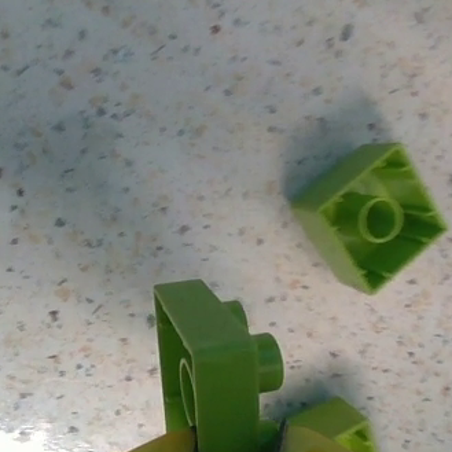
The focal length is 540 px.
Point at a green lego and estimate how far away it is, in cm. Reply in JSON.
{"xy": [370, 217], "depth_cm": 15.8}
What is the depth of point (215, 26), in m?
0.150
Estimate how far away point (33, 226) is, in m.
0.145
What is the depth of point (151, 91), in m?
0.148
